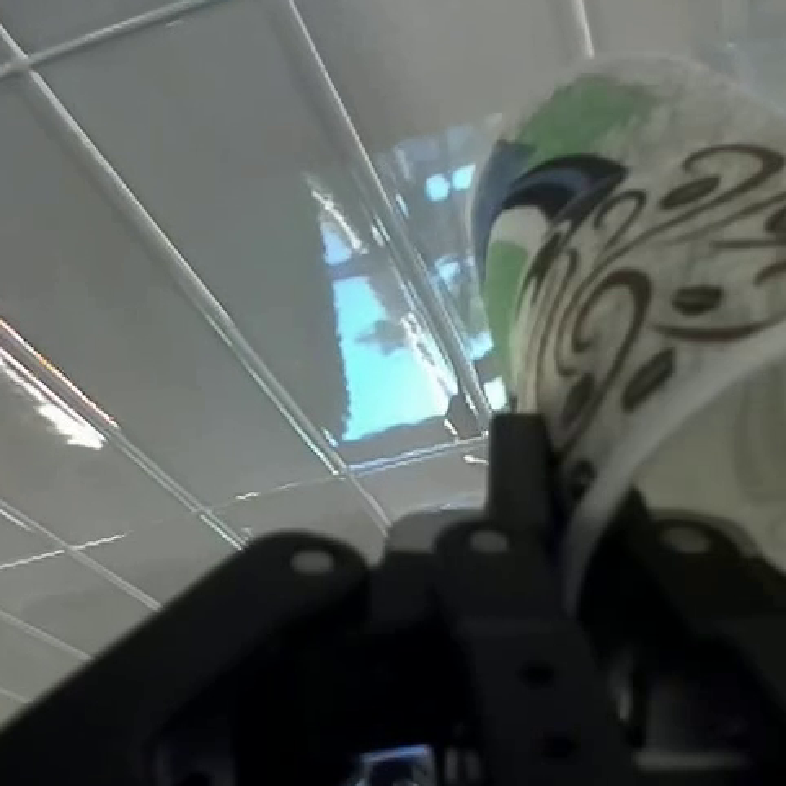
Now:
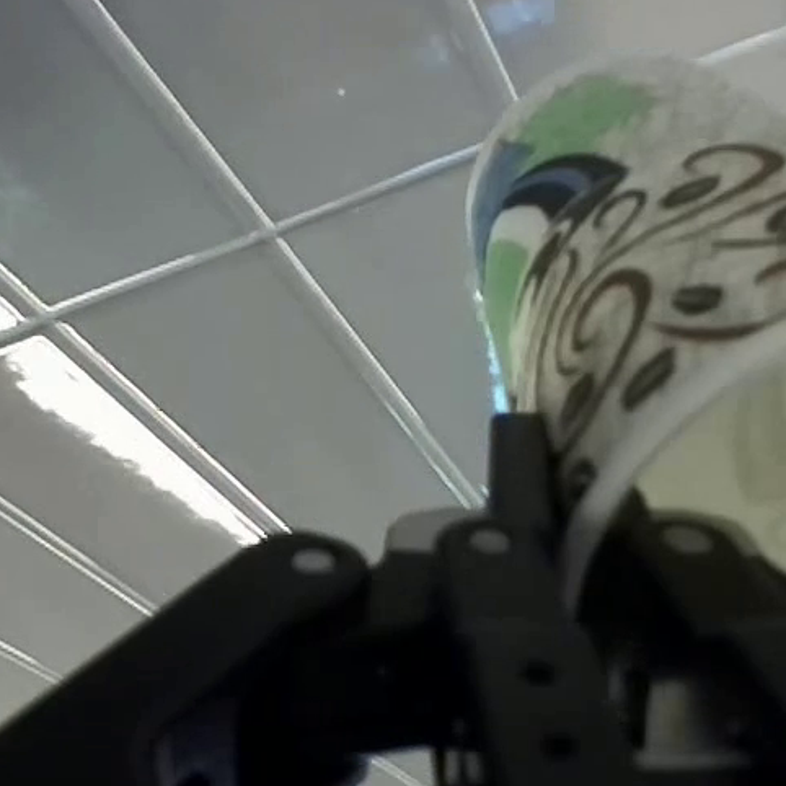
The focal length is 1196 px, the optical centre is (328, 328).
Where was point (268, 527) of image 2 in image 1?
[42, 372]
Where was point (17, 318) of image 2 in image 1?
out of view
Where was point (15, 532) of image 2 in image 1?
out of view
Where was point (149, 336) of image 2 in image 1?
out of view
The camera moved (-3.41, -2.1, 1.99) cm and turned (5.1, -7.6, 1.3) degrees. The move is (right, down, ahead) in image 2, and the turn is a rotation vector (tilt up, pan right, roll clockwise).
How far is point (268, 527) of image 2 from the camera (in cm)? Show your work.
Same point in image 1: (42, 372)
Lens distortion: small
Without the rotation = (42, 372) rotated by (-5.1, 7.6, -1.3) degrees = (206, 482)
Disparity in x = 206 - 268 = -62 px
Pixels from centre = 206 - 328 = -122 px
Depth = (focal length * move right - pixels from centre * move ahead) / disparity = (1196 * (-3.41) - (-122) * 1.99) / (-62) = (-4078.36 - (-242.78)) / (-62) = -3835.58 / (-62) = 61.9 cm
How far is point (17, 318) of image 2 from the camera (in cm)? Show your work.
Same point in image 1: out of view, so can't triangulate
Depth by eye ~ 48.5 cm
